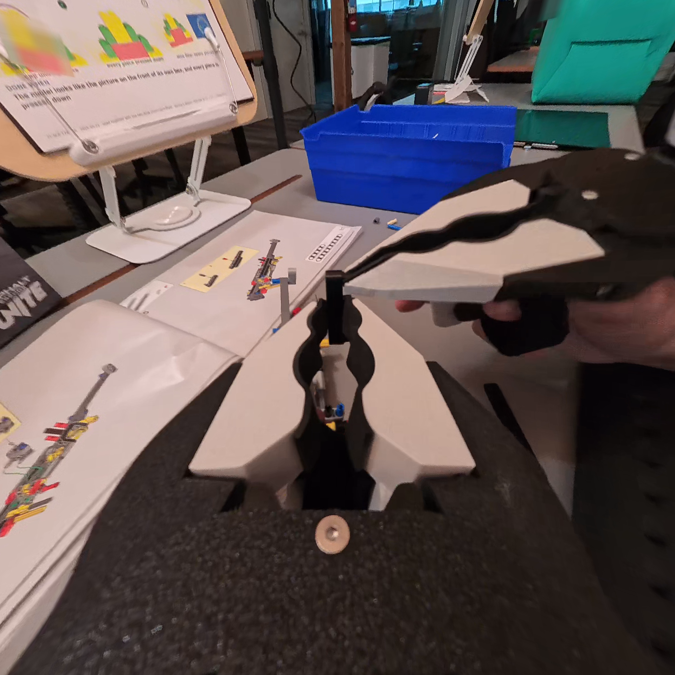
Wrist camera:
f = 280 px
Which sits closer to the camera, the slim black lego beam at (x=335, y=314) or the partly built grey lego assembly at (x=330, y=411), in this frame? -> the slim black lego beam
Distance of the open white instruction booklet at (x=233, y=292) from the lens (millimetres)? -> 322 millimetres
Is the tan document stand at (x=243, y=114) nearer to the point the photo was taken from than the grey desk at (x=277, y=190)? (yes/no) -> yes
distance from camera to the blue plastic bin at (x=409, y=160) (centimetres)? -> 38.2 centimetres
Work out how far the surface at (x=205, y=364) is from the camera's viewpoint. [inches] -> 9.5 inches
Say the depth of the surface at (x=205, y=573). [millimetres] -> 45 millimetres
